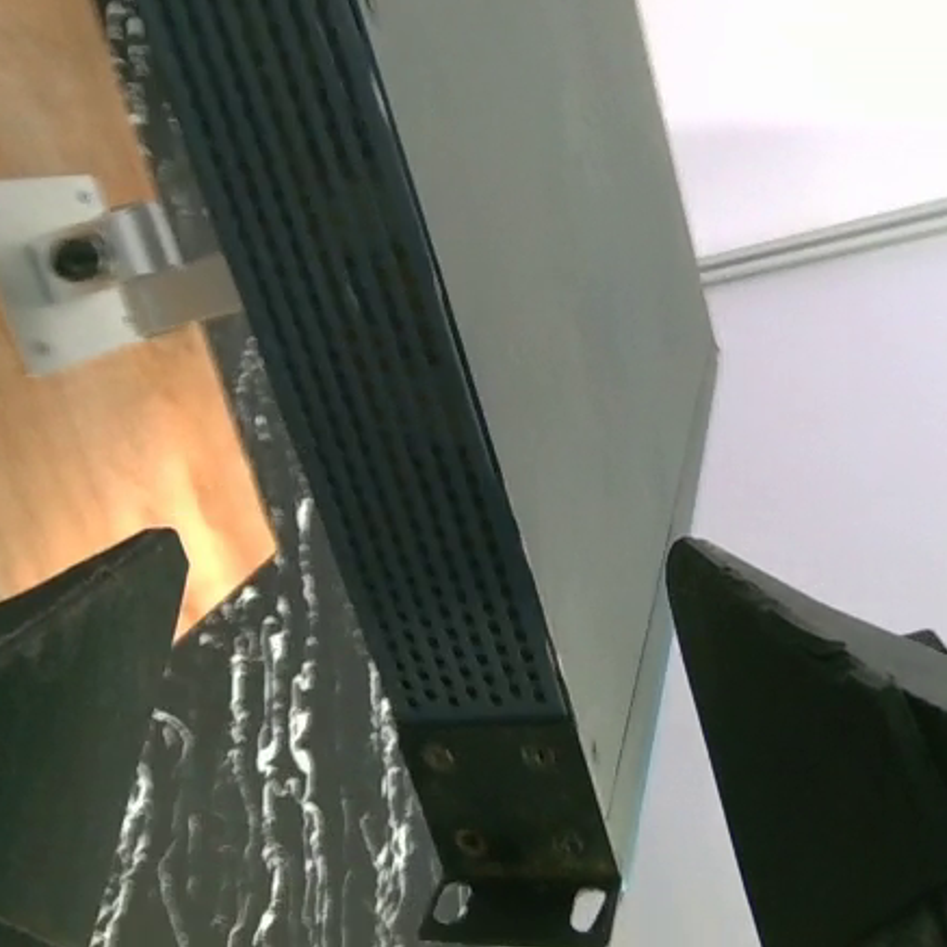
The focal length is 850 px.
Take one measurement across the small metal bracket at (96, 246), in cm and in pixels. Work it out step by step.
Physical span ≈ 10.0 cm
Endpoints: (73, 175), (129, 344)
Span in pixels = sqrt((129 - 73)^2 + (344 - 175)^2) = 178 px
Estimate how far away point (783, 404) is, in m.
0.980
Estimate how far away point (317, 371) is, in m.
0.167
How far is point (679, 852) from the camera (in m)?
0.918
